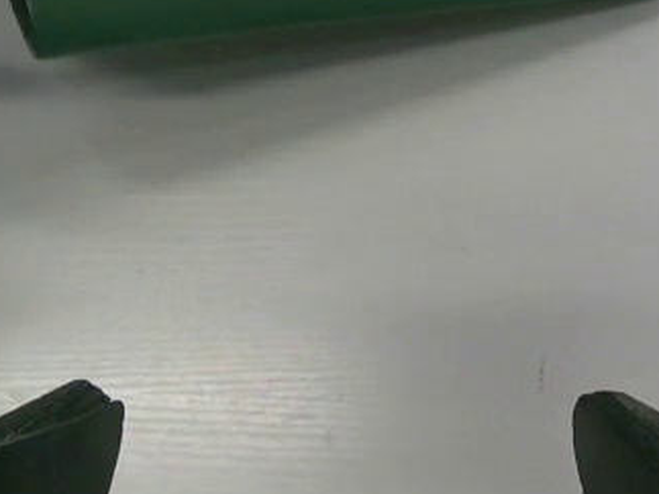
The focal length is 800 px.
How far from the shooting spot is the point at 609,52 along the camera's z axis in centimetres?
39.1

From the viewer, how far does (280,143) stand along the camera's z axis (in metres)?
0.38

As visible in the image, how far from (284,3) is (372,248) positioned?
0.11m

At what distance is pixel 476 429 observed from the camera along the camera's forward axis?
0.33m

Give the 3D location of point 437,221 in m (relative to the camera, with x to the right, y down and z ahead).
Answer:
(0.049, -0.011, 0.363)

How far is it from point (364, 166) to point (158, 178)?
94 mm

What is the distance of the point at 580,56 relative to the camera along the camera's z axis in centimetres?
39.0

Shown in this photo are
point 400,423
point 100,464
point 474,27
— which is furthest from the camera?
point 474,27

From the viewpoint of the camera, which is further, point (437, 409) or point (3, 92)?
point (3, 92)

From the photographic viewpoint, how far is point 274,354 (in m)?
0.34

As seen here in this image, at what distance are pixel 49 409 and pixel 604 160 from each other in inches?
12.15

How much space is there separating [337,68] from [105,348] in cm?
16.8

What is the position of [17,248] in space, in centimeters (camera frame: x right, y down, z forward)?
(-13.8, 0.1, 36.0)

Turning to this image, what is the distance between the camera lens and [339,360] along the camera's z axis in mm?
343

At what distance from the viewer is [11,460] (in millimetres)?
106

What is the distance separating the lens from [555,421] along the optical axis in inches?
13.15

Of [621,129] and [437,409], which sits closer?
[437,409]

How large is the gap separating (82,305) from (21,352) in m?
0.03

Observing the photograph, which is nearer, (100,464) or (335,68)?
(100,464)

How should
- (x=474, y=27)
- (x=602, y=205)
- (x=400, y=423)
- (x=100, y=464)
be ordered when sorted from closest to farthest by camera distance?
(x=100, y=464)
(x=400, y=423)
(x=602, y=205)
(x=474, y=27)

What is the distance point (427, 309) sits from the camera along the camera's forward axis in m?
0.35

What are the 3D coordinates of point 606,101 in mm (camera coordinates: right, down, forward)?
(133, -69, 383)

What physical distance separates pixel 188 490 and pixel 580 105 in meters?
0.25
